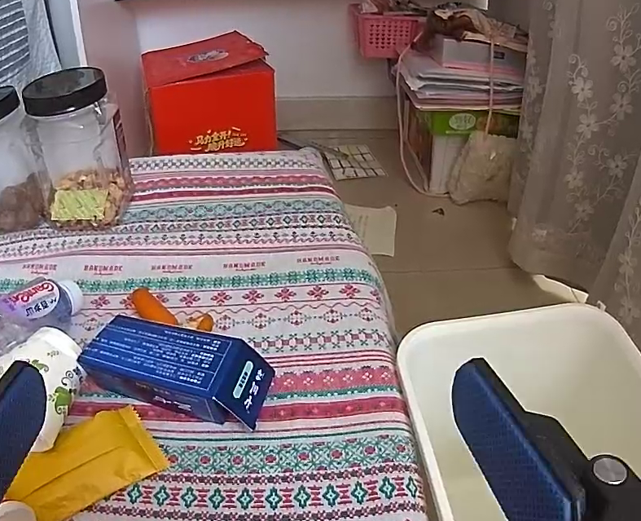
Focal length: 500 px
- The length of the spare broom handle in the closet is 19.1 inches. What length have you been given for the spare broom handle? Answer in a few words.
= 19.1 inches
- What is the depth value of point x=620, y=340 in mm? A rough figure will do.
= 397
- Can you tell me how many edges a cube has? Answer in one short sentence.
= A cube has 12 edges.
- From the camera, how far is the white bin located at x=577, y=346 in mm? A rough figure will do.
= 438
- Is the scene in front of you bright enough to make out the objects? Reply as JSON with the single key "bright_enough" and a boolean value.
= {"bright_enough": true}
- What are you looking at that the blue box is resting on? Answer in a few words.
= A patterned tablecloth
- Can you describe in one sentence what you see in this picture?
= A table with a patterned cloth holds jars, a red box, a blue box, a bottle and a yellow packet, with a white bin beside it and stacked papers and a lace curtain in the background.
